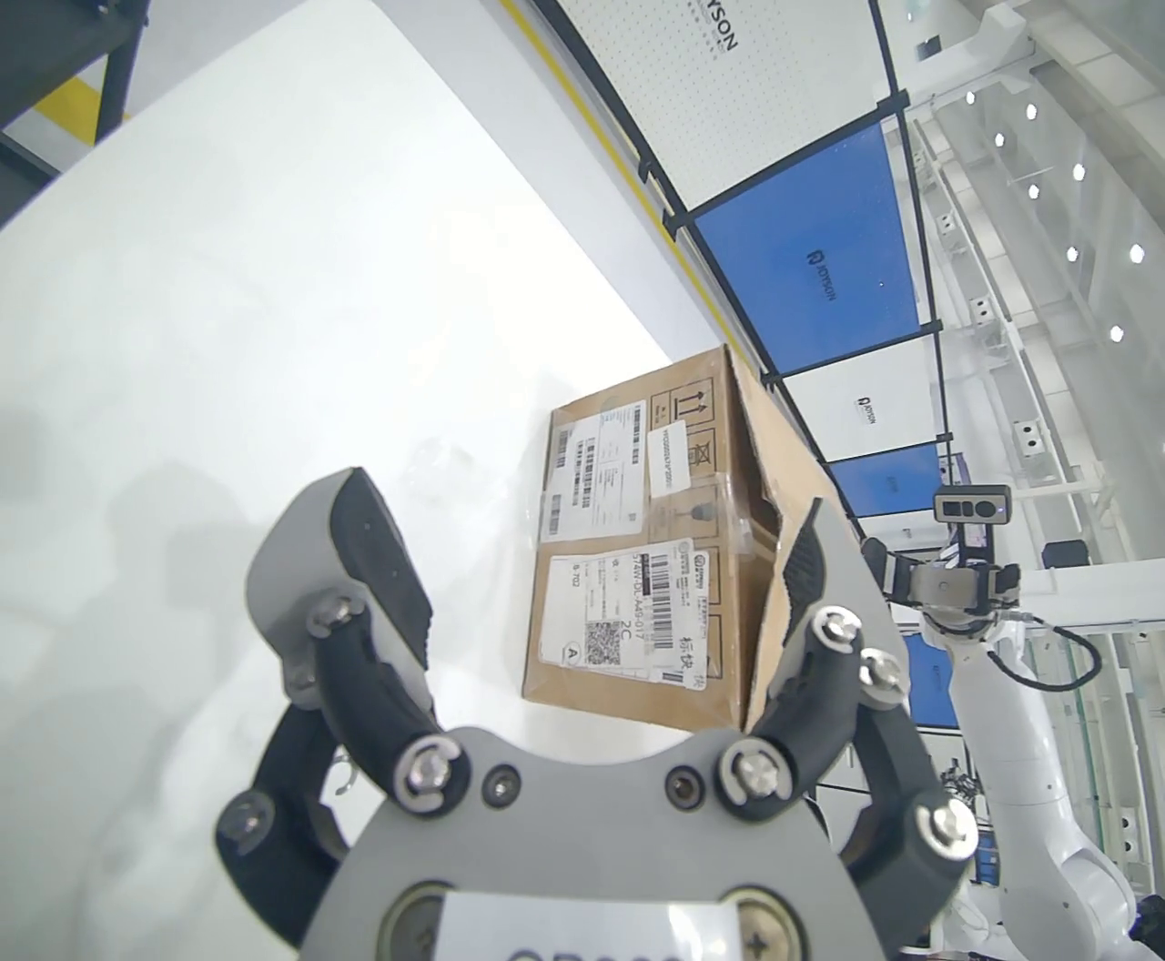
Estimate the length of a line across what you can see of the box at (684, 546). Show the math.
Actual span ≈ 23.3 cm
Edges: (662, 724), (709, 352)
Apparent span = √((709 − 662)² + (724 − 352)²) = 375 px
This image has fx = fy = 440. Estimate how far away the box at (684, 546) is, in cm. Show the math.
Distance from the camera = focal length × actual span / apparent span = 440 × 23.3 / 375 = 27.3 cm
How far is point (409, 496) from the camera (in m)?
0.272
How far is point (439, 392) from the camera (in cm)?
30.2
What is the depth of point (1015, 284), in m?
4.515
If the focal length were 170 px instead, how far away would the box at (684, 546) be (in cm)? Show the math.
Distance from the camera = focal length × actual span / apparent span = 170 × 23.3 / 375 = 10.6 cm
